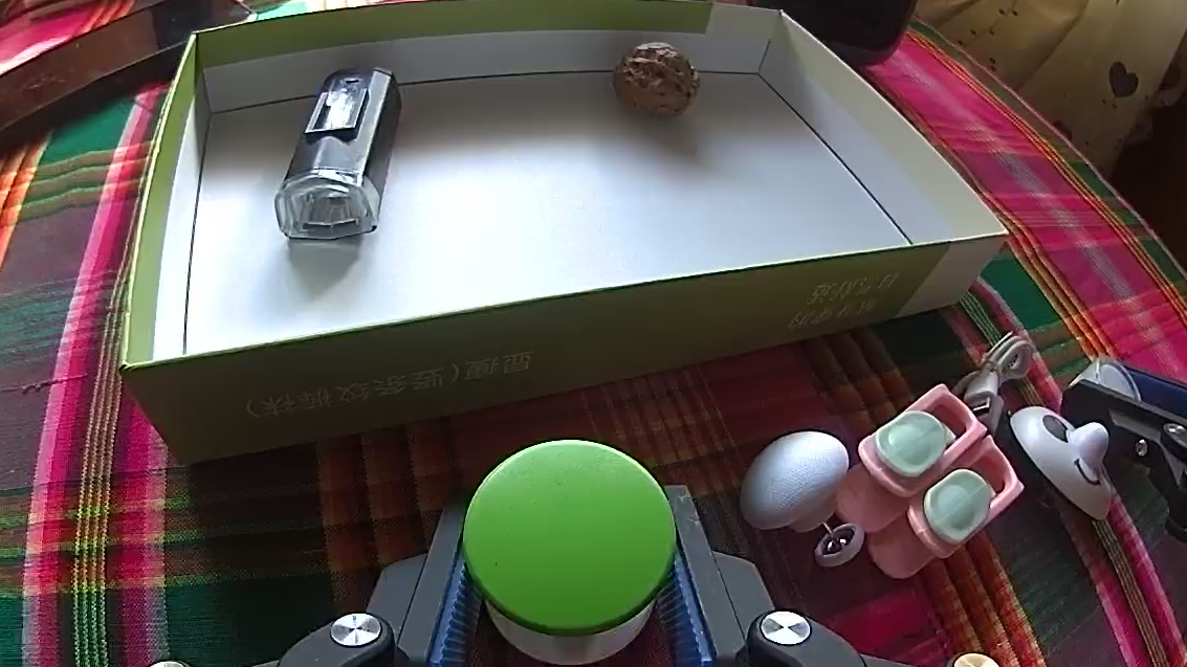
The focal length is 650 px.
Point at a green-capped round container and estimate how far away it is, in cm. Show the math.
Position in the image: (569, 537)
Edge pixels: (471, 501), (658, 595)
Size in pixels = sqrt((658 - 471)^2 + (595 - 501)^2) = 209 px
Real size ≈ 3.3 cm
Distance from the camera = focal length * real size / size in pixels = 650 * 3.3 / 209 = 10.3 cm
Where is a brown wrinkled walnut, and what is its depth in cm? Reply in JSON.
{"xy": [656, 79], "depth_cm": 21.4}
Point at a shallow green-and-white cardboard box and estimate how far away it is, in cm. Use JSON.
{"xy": [546, 354], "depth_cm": 13.4}
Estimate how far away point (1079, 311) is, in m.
0.215
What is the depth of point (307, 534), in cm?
12.1
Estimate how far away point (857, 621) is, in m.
0.125
